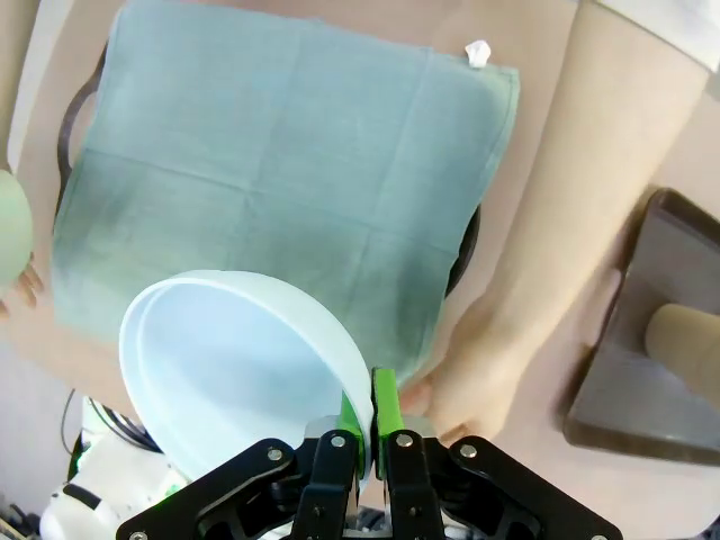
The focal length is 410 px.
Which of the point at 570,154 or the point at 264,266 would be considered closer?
the point at 570,154

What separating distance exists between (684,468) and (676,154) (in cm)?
43.2

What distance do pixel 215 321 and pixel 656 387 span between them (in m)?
0.480

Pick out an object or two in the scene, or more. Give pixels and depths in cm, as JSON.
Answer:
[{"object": "light blue bowl", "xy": [237, 365], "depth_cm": 15.7}]

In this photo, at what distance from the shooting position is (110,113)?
1.106 ft

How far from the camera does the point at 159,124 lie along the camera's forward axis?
34.3 centimetres

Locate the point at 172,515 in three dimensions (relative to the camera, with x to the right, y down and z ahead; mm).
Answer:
(-42, 53, 74)

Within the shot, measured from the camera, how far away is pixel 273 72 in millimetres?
332

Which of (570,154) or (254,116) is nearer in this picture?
(570,154)

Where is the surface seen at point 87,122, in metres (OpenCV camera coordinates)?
(-0.281, -0.160, 0.330)

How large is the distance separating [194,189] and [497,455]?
0.345 meters

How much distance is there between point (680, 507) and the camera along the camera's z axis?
421 mm

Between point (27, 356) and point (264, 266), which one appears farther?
point (27, 356)

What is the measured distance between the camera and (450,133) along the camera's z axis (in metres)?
0.331

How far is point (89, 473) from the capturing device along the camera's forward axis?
0.439 meters

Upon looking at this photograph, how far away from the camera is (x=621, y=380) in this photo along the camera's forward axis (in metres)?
0.380

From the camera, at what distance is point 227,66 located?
332mm

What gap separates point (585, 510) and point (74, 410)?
746 millimetres
